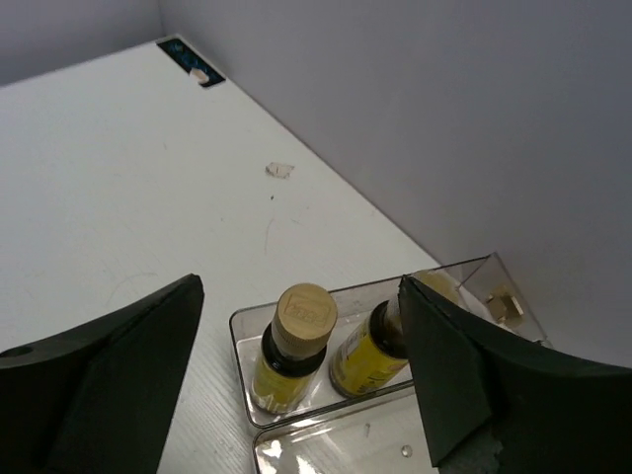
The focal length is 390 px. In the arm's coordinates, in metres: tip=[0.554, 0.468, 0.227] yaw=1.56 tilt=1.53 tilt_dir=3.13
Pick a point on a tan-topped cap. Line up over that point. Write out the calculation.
Tan-topped cap: pixel (306, 315)
Where the gripper would land: (289, 317)
Offset right in the image ~ 0.008 m
Offset up in the image ~ 0.001 m
Image right, in the arm's axes = (cos(yaw), sin(yaw)) = (cos(1.56), sin(1.56)) = (0.011, 1.000)
Image up, in the arm's axes = (-sin(yaw), cos(yaw)) = (-1.000, 0.011)
Move = offset right * image right + offset up * image up = 0.008 * (0.011, 1.000) + 0.001 * (-1.000, 0.011) = (-0.001, 0.008) m
Goal = tip + move = (0.554, 0.468) + (-0.001, 0.008) = (0.553, 0.476) m
Distance to move = sqrt((-0.001)**2 + 0.008**2) = 0.008 m
Already lined up (within 0.02 m)? 0.008 < 0.02, so yes
